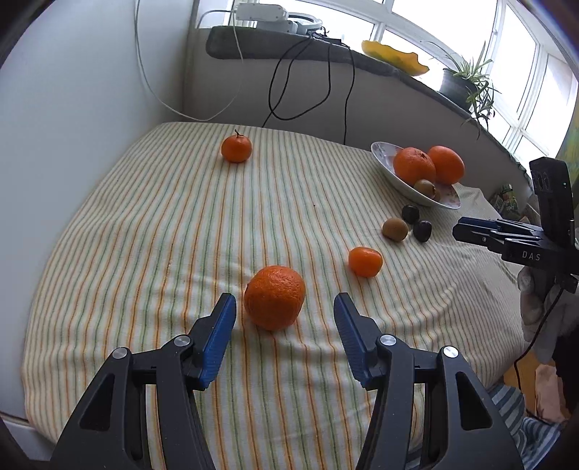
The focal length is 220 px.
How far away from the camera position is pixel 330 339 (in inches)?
5.32

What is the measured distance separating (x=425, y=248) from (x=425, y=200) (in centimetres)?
7.3

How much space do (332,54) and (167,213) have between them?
18.16 inches

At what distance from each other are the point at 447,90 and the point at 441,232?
57.9 cm

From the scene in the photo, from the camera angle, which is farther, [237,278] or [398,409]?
[237,278]

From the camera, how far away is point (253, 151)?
11.16 inches

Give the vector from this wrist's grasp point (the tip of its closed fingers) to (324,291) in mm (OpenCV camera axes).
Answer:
(30, 4, 32)

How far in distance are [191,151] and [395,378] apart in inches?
12.05

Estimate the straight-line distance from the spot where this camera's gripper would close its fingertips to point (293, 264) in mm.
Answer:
45

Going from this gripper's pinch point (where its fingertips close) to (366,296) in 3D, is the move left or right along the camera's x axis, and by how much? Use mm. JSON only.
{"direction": "right", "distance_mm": 65}

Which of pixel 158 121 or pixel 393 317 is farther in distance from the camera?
pixel 158 121

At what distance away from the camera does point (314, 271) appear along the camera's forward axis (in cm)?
17.2

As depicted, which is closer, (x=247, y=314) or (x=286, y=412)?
(x=286, y=412)

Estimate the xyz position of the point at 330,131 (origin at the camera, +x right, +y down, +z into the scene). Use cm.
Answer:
(11.2, -27.0, 49.5)

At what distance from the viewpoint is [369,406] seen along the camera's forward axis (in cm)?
10.5

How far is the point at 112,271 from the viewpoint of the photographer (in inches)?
5.11

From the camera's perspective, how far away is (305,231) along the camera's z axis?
202 mm

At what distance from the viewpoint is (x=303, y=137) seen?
13.68 inches

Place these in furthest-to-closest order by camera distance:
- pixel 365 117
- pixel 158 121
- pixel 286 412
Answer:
pixel 365 117 > pixel 158 121 > pixel 286 412

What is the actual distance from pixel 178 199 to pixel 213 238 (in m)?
0.065

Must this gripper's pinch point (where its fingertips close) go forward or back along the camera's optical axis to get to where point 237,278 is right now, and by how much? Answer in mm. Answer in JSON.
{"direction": "forward", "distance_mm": 23}

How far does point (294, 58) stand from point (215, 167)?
1.080 ft

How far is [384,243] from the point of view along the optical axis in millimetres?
214

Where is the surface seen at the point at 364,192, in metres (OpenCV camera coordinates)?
(0.104, -0.064, 0.275)

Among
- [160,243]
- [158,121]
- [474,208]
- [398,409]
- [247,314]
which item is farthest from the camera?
[474,208]

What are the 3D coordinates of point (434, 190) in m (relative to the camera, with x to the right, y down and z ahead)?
(0.210, -0.070, 0.256)

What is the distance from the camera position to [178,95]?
1.205 feet
